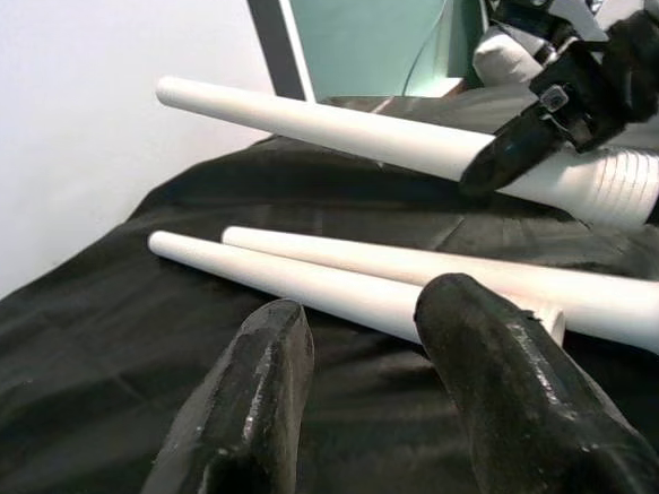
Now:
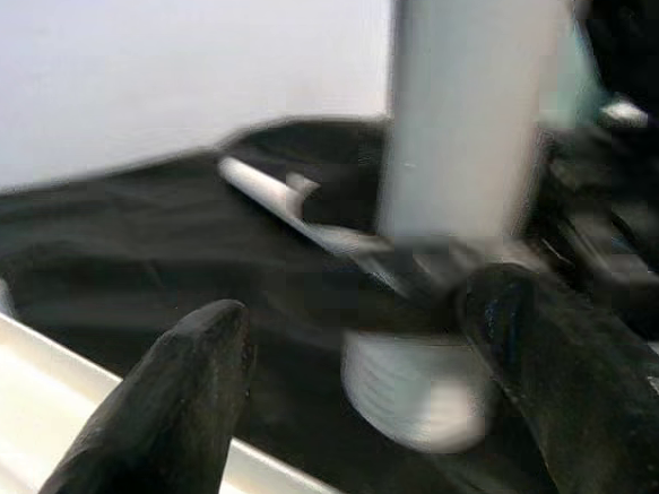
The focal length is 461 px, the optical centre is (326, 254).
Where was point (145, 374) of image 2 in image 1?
on the gripper
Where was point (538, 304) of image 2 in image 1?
on the gripper
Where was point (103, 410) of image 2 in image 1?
on the gripper
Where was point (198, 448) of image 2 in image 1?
on the gripper
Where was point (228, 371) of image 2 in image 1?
on the gripper
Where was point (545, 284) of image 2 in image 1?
on the gripper
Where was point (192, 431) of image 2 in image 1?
on the gripper
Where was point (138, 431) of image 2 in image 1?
on the gripper
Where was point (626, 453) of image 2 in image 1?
on the gripper
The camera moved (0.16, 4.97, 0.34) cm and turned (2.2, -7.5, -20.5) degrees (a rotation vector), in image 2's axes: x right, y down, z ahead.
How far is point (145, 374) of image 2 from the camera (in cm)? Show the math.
Same point in image 1: it moves with the camera, so can't triangulate
Depth ≈ 6.8 cm
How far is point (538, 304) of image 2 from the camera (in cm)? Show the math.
Same point in image 1: it moves with the camera, so can't triangulate
Depth ≈ 7.9 cm
